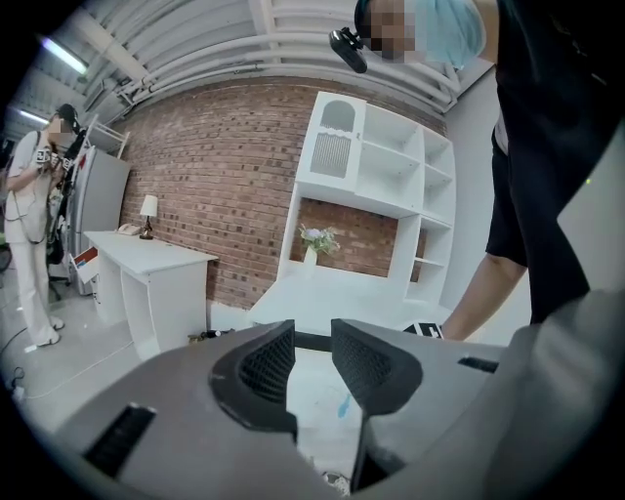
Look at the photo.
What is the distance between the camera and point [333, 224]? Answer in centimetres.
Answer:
I'd estimate 102.8 centimetres.
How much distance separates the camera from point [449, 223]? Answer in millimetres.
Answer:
The camera is 745 millimetres from point [449, 223].
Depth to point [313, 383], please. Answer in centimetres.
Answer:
It's about 36.7 centimetres away.
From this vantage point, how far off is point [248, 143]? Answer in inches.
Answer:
38.3 inches.
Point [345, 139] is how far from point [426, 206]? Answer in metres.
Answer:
0.812 metres
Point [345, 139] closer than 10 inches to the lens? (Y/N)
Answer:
N.
